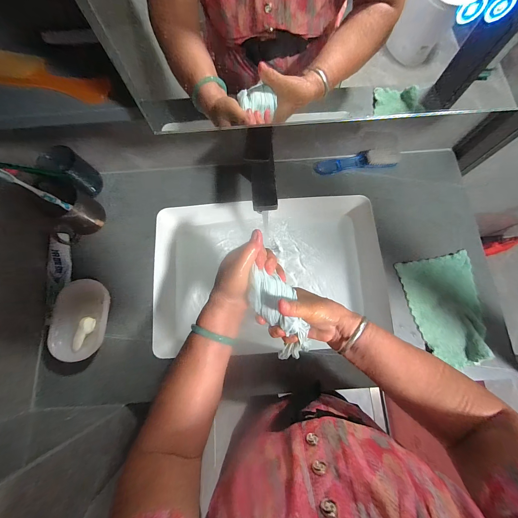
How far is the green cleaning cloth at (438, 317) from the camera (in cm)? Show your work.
Edges: (433, 257), (461, 371)
Actual size ≈ 23.1 cm
Size in the image = √((461 - 433)² + (371 - 257)²) = 117 px
Focal length ≈ 240 px
Distance from the camera = focal length · actual size / size in the image = 240 · 23.1 / 117 = 47.4 cm
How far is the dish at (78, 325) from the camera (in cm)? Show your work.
Edges: (87, 278), (70, 363)
Actual size ≈ 17.8 cm
Size in the image = √((87 - 70)² + (363 - 278)²) = 87 px
Distance from the camera = focal length · actual size / size in the image = 240 · 17.8 / 87 = 49.1 cm
